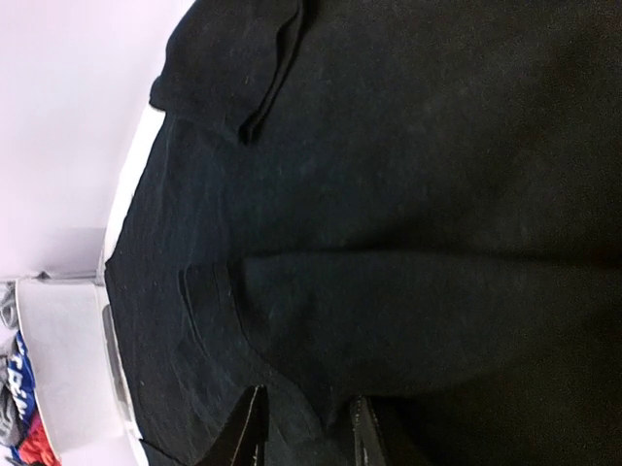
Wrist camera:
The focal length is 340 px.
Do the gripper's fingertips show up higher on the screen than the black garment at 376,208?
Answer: No.
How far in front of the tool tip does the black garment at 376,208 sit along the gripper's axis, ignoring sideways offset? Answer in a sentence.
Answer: The forward offset of the black garment at 376,208 from the gripper's fingertips along the gripper's pointing direction is 2.2 cm.
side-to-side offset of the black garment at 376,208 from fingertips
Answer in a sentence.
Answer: I need to move sideways to line up with the black garment at 376,208, and the move is 1.9 cm to the right.
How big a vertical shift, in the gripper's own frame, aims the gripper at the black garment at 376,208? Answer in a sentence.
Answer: To line the gripper up with the black garment at 376,208 in its own frame, it must move 5.4 cm up.
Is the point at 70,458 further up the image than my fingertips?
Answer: No.
